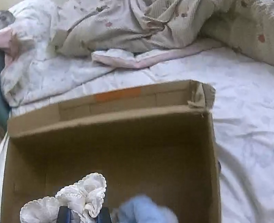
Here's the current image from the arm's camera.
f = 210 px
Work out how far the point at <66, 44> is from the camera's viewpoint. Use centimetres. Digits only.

78.6

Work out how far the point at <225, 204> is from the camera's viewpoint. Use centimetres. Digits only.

29.3

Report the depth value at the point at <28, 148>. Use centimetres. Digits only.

30.9

